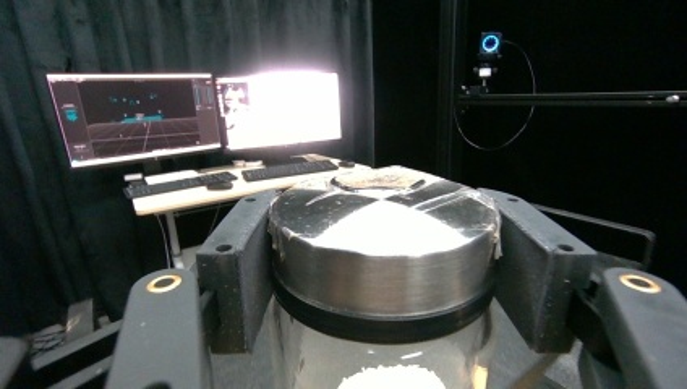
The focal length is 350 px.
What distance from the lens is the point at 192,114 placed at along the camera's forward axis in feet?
5.832

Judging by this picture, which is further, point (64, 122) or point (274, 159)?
point (274, 159)

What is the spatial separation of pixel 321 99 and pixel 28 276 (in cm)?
169.1

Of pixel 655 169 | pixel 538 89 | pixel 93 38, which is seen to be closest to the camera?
pixel 655 169

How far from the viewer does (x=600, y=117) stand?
102.1 cm

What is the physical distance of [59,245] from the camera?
65.72 inches

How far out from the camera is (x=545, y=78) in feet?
3.838

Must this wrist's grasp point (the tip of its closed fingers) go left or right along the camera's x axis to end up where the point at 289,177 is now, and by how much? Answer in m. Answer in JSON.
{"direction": "left", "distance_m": 0.264}

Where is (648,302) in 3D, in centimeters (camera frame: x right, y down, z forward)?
(5.3, 1.8, 6.0)

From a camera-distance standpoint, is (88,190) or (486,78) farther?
(88,190)

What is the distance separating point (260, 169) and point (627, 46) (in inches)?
58.90

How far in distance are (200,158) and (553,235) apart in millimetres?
2015

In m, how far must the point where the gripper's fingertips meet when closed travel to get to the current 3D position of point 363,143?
2.427

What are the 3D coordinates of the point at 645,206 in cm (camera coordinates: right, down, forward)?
(83.4, 3.1, 96.3)

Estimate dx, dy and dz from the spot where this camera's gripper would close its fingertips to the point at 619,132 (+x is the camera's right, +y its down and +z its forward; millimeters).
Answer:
(771, -186, 872)

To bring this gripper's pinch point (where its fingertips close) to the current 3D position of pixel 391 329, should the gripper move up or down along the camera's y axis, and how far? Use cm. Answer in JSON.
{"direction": "down", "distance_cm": 2.0}

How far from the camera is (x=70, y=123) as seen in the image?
146.6 cm

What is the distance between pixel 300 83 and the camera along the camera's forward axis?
1.990 m

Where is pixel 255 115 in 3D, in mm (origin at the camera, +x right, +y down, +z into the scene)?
(-482, -435, 1928)

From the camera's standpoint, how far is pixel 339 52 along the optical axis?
7.881 feet

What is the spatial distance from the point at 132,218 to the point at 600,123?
2052 millimetres

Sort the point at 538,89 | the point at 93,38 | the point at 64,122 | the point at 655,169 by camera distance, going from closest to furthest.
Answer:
the point at 655,169
the point at 538,89
the point at 64,122
the point at 93,38

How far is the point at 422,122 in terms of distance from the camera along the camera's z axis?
145.1 cm

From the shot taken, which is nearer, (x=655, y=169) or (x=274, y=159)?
(x=655, y=169)

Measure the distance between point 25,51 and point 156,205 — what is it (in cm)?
92.8

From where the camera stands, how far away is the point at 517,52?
1.224m

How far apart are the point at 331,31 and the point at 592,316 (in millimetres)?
2556
